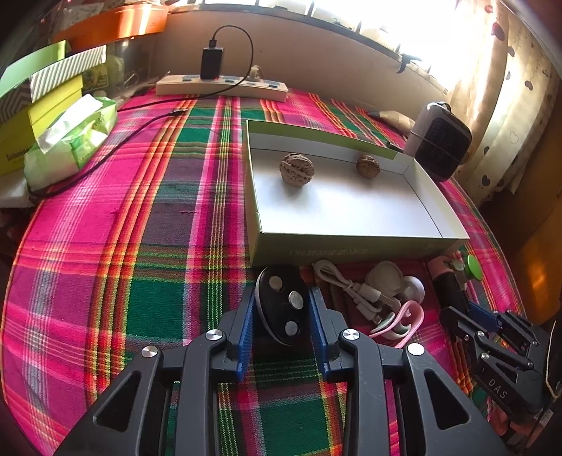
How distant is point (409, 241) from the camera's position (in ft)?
0.482

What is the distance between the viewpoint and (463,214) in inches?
11.56

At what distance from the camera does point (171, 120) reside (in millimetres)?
231

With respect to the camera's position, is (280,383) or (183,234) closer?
(280,383)

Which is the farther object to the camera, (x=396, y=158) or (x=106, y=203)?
(x=396, y=158)

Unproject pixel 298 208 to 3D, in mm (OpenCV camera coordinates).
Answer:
(14, -26, 181)

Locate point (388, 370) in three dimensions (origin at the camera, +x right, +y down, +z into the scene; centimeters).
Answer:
(4.1, 5.0, 6.3)

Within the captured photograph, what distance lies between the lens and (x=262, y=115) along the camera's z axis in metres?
0.285

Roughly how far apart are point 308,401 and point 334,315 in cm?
5.8

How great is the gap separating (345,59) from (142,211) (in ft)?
2.016

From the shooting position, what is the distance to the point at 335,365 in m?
0.067

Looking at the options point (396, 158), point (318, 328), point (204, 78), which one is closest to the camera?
point (318, 328)

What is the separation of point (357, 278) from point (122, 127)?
1.083ft

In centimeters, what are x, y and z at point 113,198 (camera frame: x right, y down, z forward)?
(-14.3, -3.5, 14.3)

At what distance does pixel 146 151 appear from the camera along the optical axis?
0.607 feet

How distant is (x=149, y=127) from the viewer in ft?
0.696

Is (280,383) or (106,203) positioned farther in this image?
(106,203)

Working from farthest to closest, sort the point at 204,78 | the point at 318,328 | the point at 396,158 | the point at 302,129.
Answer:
the point at 204,78 > the point at 396,158 > the point at 302,129 > the point at 318,328

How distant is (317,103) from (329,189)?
31.8 cm

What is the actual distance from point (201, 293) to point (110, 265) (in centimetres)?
7.0

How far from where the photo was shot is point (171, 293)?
0.383 feet

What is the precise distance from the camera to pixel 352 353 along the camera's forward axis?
71 millimetres

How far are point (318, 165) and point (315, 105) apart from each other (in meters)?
0.259
